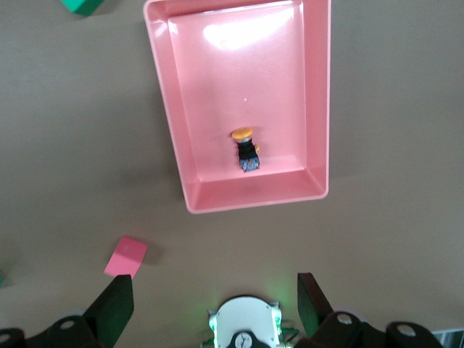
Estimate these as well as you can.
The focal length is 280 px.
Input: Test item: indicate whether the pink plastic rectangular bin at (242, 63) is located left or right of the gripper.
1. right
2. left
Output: 1
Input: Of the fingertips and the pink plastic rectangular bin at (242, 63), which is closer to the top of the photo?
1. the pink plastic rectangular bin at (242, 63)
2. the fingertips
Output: 1
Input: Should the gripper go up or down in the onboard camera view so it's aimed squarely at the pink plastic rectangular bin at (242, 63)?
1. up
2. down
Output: 1
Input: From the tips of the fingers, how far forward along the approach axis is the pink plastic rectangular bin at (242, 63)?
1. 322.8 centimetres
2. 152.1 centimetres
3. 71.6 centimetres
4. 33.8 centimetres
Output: 4
